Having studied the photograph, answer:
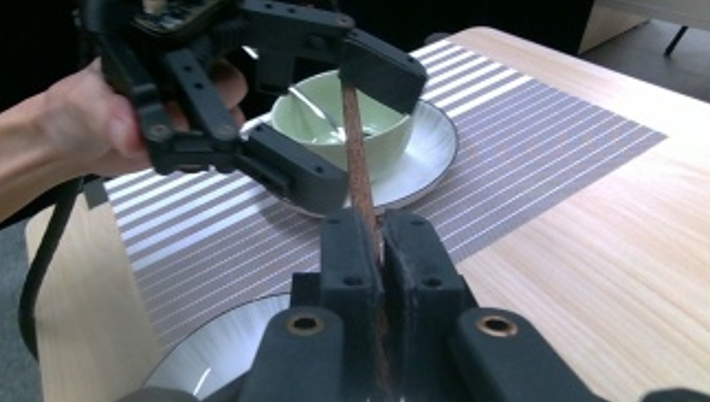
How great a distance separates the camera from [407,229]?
3.85 inches

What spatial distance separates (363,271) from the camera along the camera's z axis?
0.082 m

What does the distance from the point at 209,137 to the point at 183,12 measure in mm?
62

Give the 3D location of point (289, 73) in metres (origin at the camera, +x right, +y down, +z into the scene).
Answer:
(-0.033, -0.063, 0.236)

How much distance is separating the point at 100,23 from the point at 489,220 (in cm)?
29.7

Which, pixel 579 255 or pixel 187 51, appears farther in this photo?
pixel 579 255

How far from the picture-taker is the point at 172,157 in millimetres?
166

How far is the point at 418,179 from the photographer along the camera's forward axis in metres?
0.423

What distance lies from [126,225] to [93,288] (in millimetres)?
73

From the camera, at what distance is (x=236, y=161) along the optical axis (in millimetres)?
173

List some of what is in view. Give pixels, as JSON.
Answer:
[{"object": "stick", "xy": [355, 154]}]

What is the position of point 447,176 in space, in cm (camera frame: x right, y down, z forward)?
(8.0, -2.1, 42.7)

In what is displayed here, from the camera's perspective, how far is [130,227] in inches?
16.74

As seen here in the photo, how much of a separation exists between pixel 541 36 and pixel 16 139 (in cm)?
152.2

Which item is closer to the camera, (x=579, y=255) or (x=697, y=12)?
(x=579, y=255)

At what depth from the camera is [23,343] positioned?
1124 mm

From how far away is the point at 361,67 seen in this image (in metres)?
0.215

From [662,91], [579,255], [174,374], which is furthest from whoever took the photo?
[662,91]
